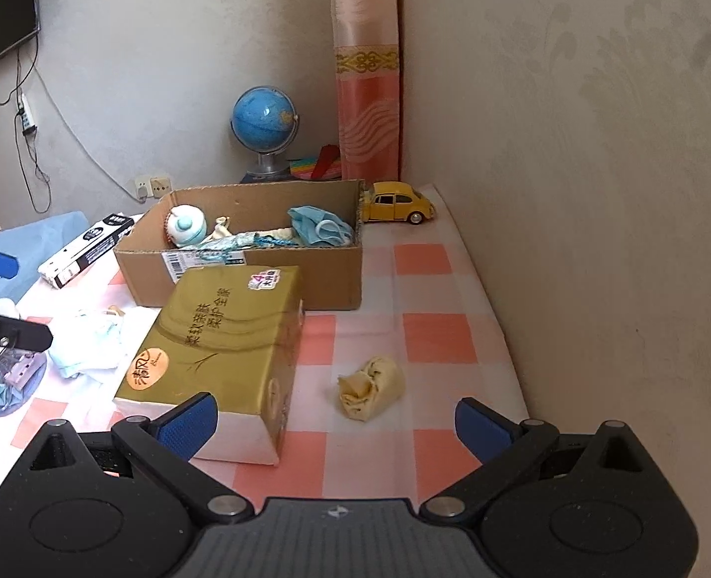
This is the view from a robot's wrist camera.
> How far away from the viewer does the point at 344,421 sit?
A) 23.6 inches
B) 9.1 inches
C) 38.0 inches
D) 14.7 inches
B
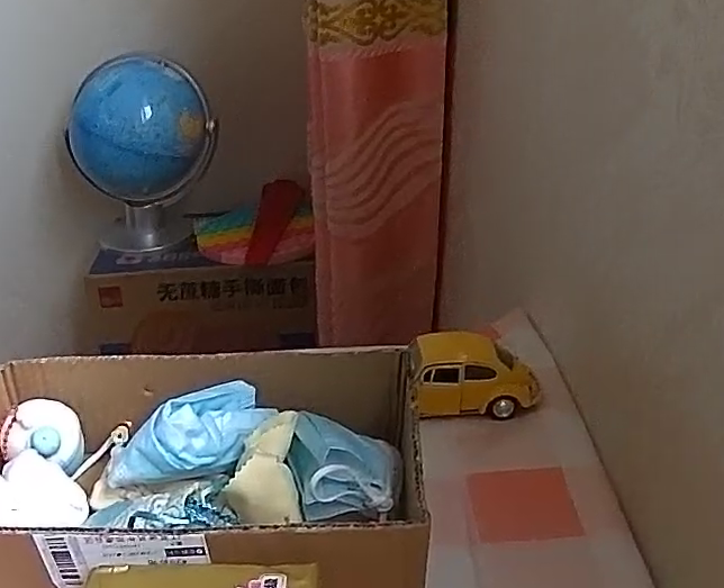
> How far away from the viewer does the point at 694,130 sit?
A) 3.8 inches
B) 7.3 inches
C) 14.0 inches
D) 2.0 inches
C
